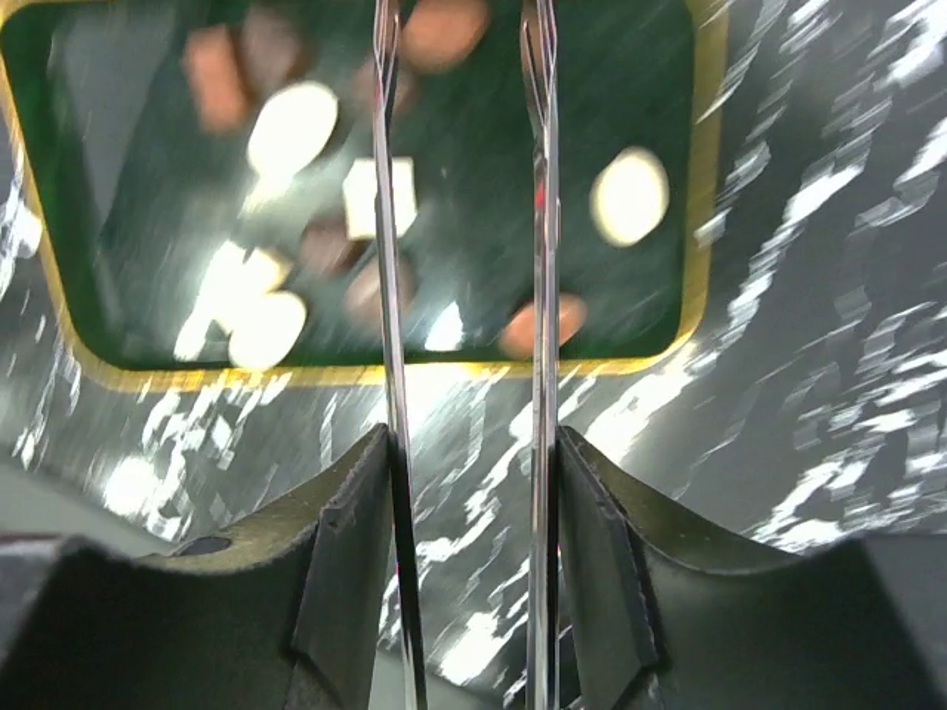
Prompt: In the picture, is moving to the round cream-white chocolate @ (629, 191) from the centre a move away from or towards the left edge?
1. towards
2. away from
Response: 2

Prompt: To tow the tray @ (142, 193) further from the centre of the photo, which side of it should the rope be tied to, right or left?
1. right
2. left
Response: 2

